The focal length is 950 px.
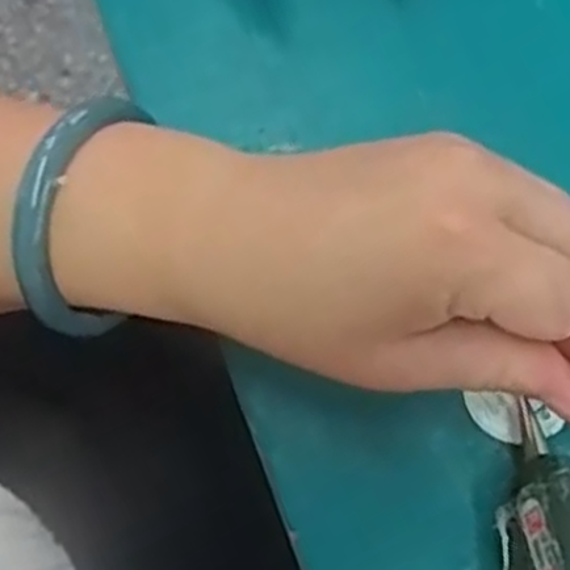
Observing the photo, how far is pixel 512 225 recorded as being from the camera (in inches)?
9.31

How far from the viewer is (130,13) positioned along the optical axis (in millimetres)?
396

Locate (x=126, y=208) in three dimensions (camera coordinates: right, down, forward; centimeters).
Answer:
(-4.4, -2.2, 27.1)

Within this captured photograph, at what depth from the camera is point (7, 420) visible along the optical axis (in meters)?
0.49

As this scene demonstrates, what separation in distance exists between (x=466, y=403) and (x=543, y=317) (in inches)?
4.29

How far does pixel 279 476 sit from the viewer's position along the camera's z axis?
35.2cm

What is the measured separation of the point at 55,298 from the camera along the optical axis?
29.4 cm

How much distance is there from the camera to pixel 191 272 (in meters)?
0.27

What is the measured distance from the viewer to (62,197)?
27.4cm

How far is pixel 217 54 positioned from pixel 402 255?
0.650 feet

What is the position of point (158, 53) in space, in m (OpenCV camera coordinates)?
(-0.052, -0.097, 0.401)

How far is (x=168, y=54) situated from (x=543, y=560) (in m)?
0.25

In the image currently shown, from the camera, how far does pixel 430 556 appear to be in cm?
33.9

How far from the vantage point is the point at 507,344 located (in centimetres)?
25.6

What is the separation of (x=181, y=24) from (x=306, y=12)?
2.05 inches

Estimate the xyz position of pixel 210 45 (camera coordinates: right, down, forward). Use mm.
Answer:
(-31, -101, 399)
